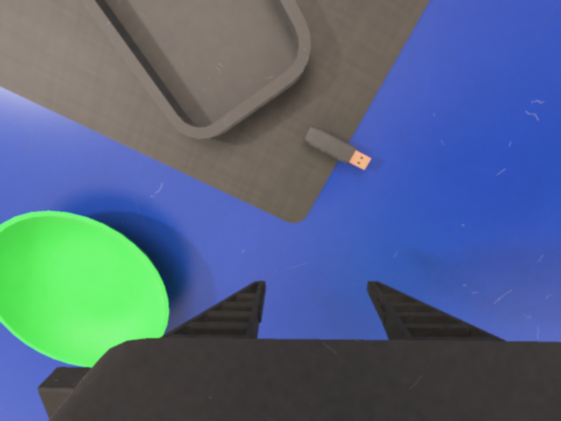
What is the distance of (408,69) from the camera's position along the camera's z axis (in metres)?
0.157

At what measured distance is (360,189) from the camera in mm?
182

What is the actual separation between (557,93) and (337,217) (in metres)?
0.152

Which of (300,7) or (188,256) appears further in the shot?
(188,256)

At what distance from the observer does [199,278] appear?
8.19 inches

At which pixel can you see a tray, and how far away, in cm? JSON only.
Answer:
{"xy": [208, 54], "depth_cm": 15.2}

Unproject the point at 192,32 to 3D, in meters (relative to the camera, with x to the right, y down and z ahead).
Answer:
(-0.050, -0.101, 0.149)

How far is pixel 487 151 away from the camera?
0.172m

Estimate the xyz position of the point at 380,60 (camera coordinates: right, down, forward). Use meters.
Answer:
(0.059, -0.089, 0.154)

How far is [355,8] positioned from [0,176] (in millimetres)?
257

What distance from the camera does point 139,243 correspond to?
7.82 inches

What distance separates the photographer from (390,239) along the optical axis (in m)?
0.194

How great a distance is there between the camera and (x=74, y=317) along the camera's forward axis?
21.5 centimetres

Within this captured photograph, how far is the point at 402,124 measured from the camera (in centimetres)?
16.7

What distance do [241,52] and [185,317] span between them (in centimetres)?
20.4

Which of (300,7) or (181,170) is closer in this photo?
(300,7)

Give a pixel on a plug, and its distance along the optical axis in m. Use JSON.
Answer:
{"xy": [335, 147], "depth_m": 0.160}

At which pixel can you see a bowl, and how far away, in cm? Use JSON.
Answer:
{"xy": [76, 287], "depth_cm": 20.8}

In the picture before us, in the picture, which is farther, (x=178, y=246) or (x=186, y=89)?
(x=178, y=246)

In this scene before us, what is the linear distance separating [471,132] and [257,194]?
14.5cm
